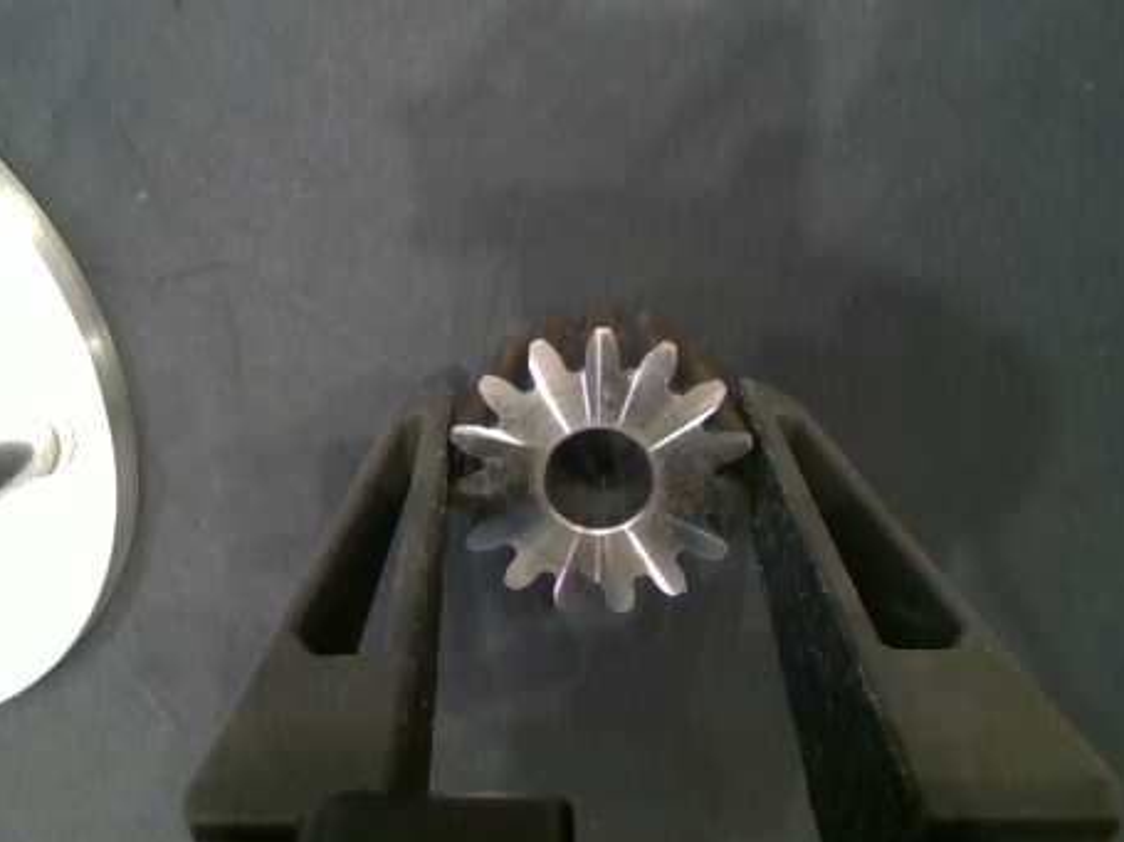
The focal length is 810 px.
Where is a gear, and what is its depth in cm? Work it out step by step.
Position in the image: (601, 455)
Endpoints: (564, 606), (619, 355)
Apparent size = √((619 - 564)² + (606 - 355)²) = 257 px
True size ≈ 3.9 cm
Depth = focal length · true size / apparent size = 810 · 3.9 / 257 = 12.3 cm
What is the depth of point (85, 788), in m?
0.18
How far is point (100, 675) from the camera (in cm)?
16.6
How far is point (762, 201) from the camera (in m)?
0.12
